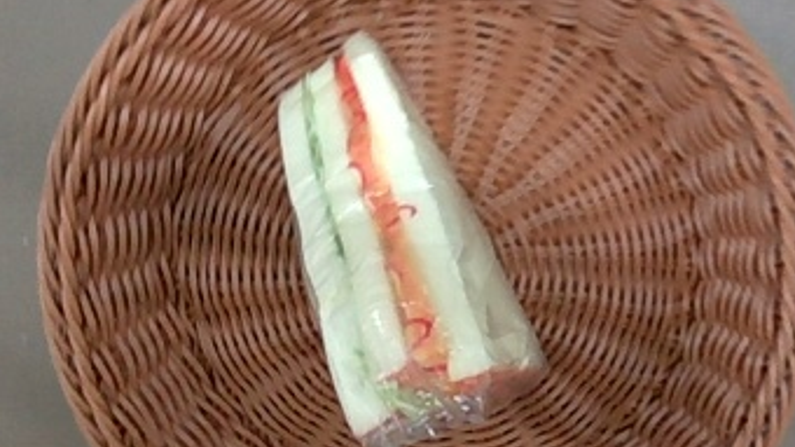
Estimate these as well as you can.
Q1. To slide the round reddish-brown wicker basket at (653, 162) toward the centre of the photo, which side of it should I push, left or right?
A) right B) left
A1. A

Q2. If you cut the photo in half but wanted to keep the part of the round reddish-brown wicker basket at (653, 162), which half would you throw away, left or right?
A) left B) right
A2. A

